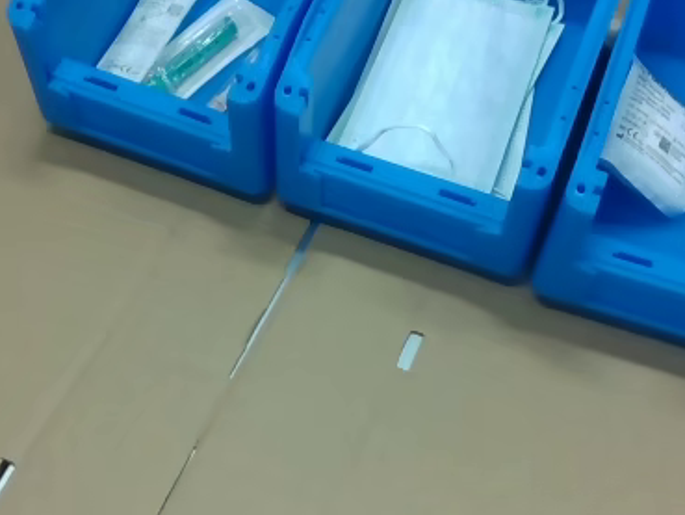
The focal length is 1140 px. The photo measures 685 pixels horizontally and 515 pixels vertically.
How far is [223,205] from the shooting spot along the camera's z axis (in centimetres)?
68.4

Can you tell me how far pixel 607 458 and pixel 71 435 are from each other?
0.28 m

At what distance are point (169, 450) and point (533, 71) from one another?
0.34 meters

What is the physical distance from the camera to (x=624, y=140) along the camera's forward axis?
661mm

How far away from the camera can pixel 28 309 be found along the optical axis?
623 millimetres

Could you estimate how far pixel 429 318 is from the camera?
0.64m

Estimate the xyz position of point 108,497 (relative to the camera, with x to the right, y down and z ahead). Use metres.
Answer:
(-0.115, 0.118, 0.555)

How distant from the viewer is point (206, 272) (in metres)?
0.65

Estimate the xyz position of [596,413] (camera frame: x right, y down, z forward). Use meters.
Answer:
(0.135, 0.083, 0.615)

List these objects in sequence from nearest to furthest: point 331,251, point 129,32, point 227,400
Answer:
point 227,400, point 331,251, point 129,32

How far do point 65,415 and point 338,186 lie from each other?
194 millimetres

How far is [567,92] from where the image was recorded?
594mm

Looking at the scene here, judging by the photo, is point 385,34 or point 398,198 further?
point 385,34

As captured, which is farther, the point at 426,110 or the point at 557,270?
the point at 426,110

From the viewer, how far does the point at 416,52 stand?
72.9 centimetres

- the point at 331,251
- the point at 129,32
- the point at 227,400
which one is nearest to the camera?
the point at 227,400

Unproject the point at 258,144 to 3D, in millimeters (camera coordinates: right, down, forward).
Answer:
(-46, -62, 629)

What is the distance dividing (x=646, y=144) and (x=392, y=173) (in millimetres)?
152

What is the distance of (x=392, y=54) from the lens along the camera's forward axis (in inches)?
28.68

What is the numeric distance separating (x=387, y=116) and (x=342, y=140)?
0.03 m

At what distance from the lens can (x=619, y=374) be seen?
0.63 meters

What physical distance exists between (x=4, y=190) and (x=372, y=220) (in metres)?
0.22

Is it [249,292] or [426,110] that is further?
[426,110]
